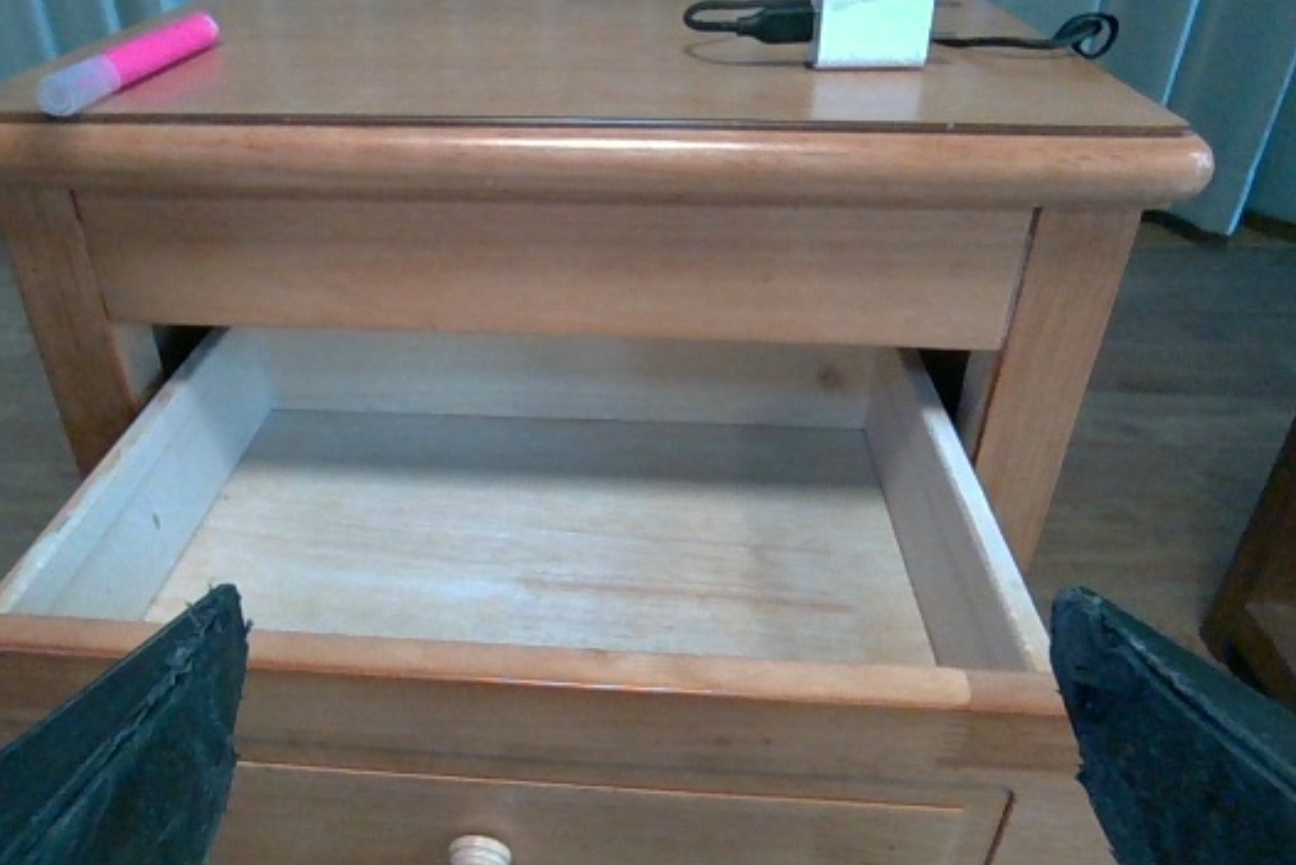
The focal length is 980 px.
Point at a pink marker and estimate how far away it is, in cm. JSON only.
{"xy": [70, 89], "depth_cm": 38.3}
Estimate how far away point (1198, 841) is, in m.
0.079
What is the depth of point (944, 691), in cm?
24.2
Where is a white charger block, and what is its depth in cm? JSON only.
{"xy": [875, 16], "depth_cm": 40.9}
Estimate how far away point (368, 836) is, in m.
0.288
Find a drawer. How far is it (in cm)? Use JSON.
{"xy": [656, 614], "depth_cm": 40.8}
